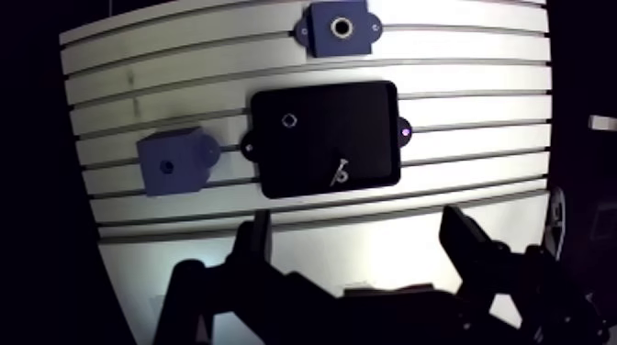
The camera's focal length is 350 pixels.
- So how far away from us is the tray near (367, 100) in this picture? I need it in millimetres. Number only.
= 471
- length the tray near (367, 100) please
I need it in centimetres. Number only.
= 23
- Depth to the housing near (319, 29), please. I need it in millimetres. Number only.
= 428
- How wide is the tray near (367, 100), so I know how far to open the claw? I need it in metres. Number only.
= 0.15
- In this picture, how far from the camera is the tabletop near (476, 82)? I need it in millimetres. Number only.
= 472
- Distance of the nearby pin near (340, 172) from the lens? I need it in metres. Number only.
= 0.50
